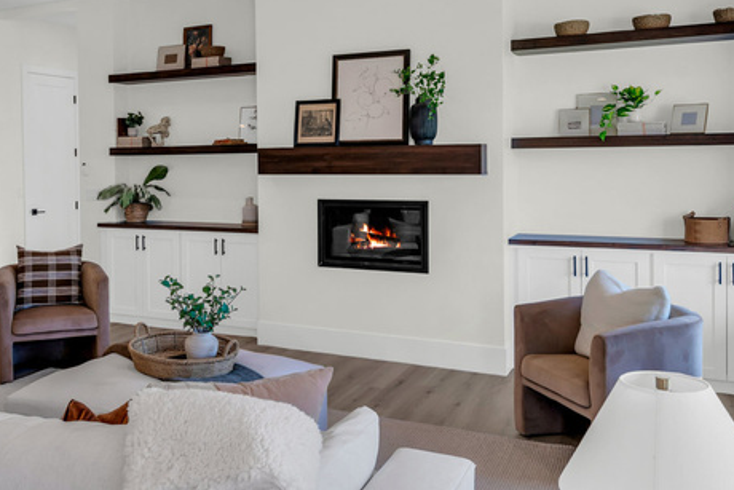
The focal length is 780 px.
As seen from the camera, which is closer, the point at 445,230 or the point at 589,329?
the point at 589,329

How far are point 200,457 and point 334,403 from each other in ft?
10.3

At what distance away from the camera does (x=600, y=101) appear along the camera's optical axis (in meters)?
5.22

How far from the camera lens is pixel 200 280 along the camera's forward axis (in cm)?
600

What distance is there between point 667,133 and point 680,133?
10cm

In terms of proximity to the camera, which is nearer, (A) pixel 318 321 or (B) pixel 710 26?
(B) pixel 710 26

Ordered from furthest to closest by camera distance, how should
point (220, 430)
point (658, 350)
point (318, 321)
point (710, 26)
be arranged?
1. point (318, 321)
2. point (710, 26)
3. point (658, 350)
4. point (220, 430)

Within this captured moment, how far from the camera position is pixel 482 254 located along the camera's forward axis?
512 cm

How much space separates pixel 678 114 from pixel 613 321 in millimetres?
1879

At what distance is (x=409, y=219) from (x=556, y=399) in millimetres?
1782

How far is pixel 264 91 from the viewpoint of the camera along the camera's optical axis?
5.51 m

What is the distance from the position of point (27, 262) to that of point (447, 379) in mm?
2702

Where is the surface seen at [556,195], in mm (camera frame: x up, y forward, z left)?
(354, 5473, -1222)

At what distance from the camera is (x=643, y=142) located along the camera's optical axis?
16.3 ft

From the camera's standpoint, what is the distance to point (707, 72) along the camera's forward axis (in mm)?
5057

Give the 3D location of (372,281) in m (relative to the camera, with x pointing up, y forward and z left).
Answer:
(-0.23, 5.40, -0.01)

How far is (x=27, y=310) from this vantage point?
4550mm

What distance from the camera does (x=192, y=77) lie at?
5.95m

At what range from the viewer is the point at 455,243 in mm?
5172

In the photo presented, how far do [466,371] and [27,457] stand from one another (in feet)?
12.9

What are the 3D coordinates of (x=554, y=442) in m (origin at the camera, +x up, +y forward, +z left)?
(-0.91, 3.99, -0.85)

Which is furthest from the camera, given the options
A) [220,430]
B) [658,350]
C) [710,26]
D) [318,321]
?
[318,321]

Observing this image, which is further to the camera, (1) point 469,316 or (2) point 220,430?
(1) point 469,316
